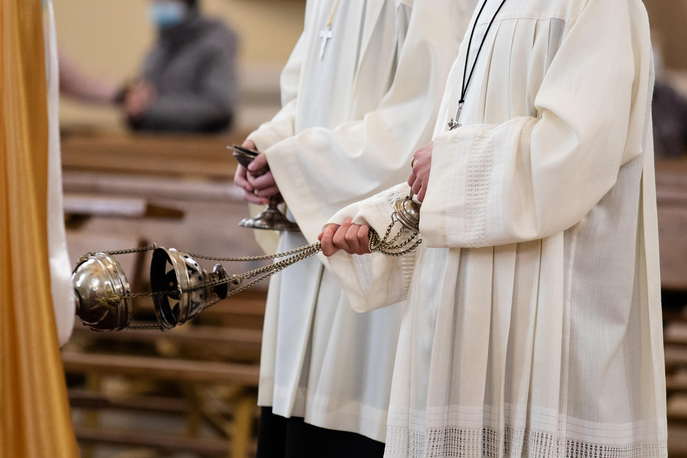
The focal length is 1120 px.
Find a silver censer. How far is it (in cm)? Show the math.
Pixel: (195, 282)
Opposite edges: (77, 304), (417, 230)
Size in pixels = √((417 - 77)² + (304 - 230)²) = 348 px
Actual size ≈ 54.0 cm
Depth = focal length · actual size / size in pixels = 1120 · 54.0 / 348 = 173.8 cm
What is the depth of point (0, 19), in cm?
159.8
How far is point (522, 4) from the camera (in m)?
1.716
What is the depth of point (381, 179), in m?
2.071
